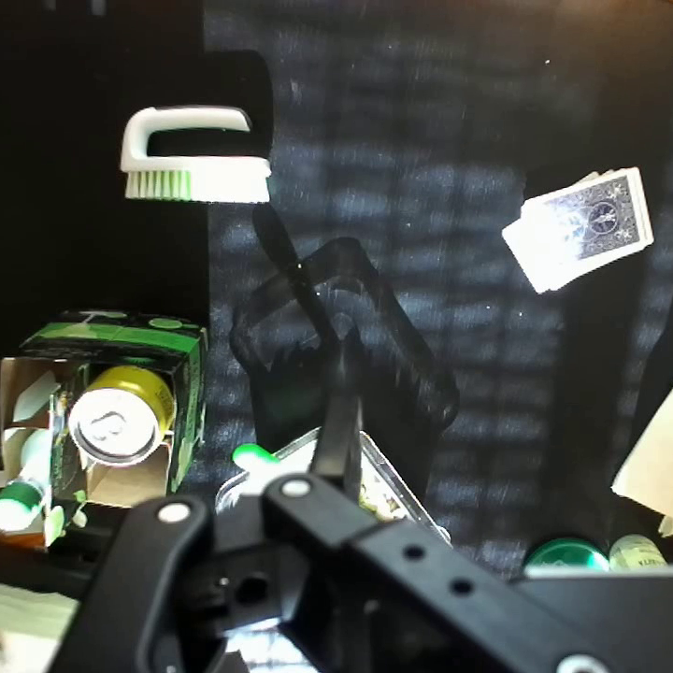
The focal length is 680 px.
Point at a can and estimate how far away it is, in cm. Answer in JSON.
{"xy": [121, 412], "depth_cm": 43.0}
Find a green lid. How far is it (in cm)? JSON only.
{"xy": [570, 552], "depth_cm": 65.9}
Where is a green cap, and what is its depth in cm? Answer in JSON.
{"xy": [14, 508], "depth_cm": 43.6}
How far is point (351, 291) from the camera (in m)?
0.58
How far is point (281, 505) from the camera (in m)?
0.11
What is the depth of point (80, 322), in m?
0.53
